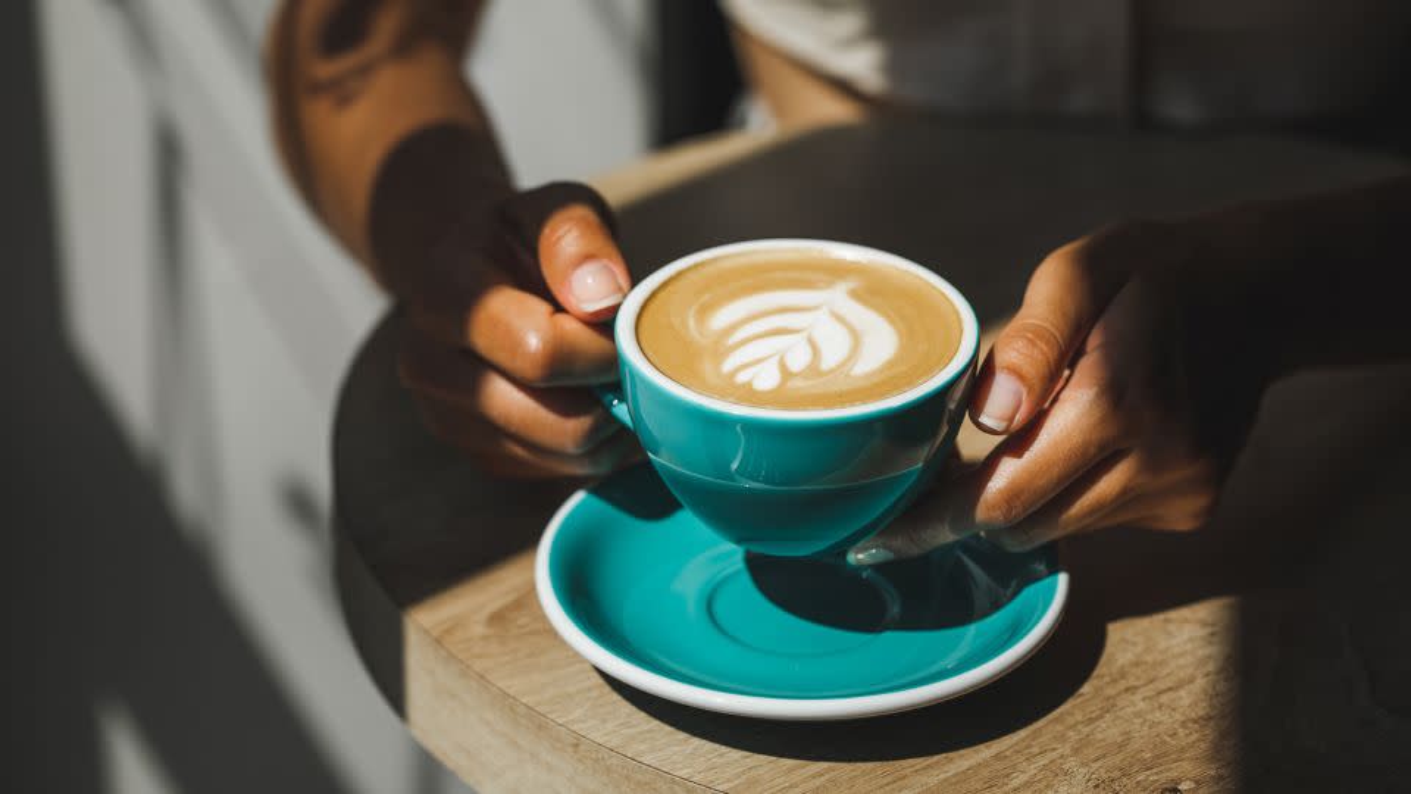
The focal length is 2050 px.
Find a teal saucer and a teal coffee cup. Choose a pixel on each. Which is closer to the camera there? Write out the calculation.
Teal saucer: at (782, 610), depth ≈ 61.5 cm
Teal coffee cup: at (788, 446), depth ≈ 55.2 cm
Compare the depths: 55.2 < 61.5
Closer: teal coffee cup
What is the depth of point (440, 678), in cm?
60.8
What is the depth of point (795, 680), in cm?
58.3
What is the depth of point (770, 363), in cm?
58.8
